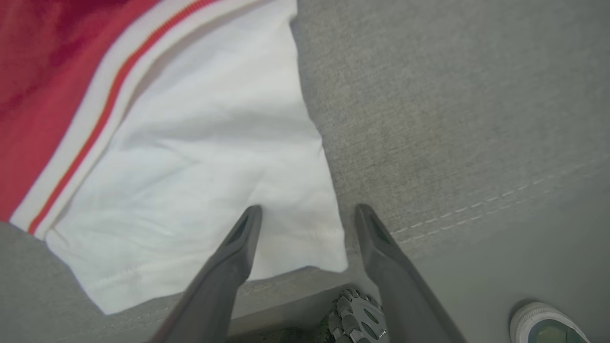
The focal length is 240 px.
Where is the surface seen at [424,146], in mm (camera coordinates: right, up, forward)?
(53, 11, 103)

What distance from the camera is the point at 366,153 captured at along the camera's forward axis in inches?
4.09

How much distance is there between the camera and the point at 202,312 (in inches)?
2.31

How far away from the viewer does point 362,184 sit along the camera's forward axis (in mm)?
105

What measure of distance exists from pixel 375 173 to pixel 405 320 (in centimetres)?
5.9

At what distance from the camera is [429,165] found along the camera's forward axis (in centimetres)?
10.6

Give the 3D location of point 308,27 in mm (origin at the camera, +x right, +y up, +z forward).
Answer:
(2, 58, 93)

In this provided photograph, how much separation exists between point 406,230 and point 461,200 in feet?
0.095

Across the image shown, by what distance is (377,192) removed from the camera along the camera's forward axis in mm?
107

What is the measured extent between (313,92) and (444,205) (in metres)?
0.080

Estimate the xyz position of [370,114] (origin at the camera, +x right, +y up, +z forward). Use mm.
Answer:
(28, 25, 100)

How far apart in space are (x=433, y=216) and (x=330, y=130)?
0.064m

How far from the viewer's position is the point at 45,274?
0.109 meters

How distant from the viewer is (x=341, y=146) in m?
0.104

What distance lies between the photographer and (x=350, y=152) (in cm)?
10.4

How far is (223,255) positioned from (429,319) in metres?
0.060

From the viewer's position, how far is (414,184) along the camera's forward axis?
0.107 meters

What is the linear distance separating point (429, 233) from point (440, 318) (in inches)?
2.44
